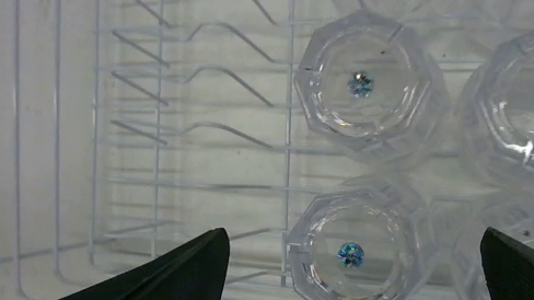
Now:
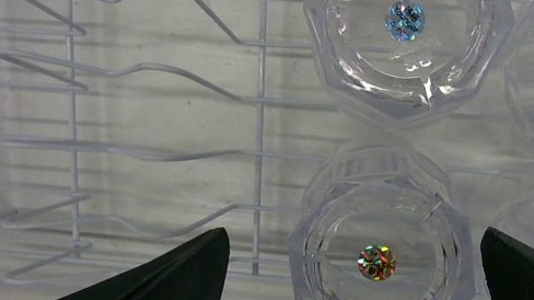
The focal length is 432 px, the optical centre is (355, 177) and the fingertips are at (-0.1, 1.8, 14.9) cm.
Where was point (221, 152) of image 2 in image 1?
[256, 187]
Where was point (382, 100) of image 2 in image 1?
[346, 138]
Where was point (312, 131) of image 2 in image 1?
[330, 172]
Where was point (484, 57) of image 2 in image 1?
[413, 105]
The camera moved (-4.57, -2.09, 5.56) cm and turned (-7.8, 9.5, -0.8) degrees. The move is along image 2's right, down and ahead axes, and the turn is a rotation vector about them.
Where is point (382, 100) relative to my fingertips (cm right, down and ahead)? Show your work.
Same point in image 1: (346, 138)
Lens distortion: small
With the camera's turn undone = (346, 138) rotated by (7.8, -9.5, 0.8) degrees = (273, 76)
Disparity in x = 273 - 382 = -109 px
Pixels from centre = 273 - 355 = -82 px
Depth = (focal length * move right - pixels from centre * move ahead) / disparity = (432 * (-4.57) - (-82) * 5.56) / (-109) = (-1974.24 - (-455.92)) / (-109) = -1518.32 / (-109) = 13.9 cm
Right of the camera = (x - centre x) * depth / focal length = (382 - 355) * 13.9 / 432 = 0.9 cm
Down from the camera = (y - centre y) * depth / focal length = (100 - 177) * 13.9 / 432 = -2.5 cm
Offset = (right, down, depth) - fingertips = (0.9, -2.5, 13.9) - (-0.1, 1.8, 14.9) = (1.0, -4.3, -1.0) cm
Between the fingers? no
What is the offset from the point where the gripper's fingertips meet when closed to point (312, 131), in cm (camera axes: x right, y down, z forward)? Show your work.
Same point in image 1: (330, 172)
Lens distortion: small
With the camera's turn undone = (330, 172) rotated by (7.8, -9.5, 0.8) degrees = (256, 111)
Disparity in x = 256 - 312 = -56 px
Pixels from centre = 256 - 355 = -99 px
Depth = (focal length * move right - pixels from centre * move ahead) / disparity = (432 * (-4.57) - (-99) * 5.56) / (-56) = (-1974.24 - (-550.44)) / (-56) = -1423.8 / (-56) = 25.4 cm
Right of the camera = (x - centre x) * depth / focal length = (312 - 355) * 25.4 / 432 = -2.5 cm
Down from the camera = (y - centre y) * depth / focal length = (131 - 177) * 25.4 / 432 = -2.7 cm
Offset = (right, down, depth) - fingertips = (-2.5, -2.7, 25.4) - (-0.1, 1.8, 14.9) = (-2.4, -4.5, 10.5) cm
Between the fingers? no
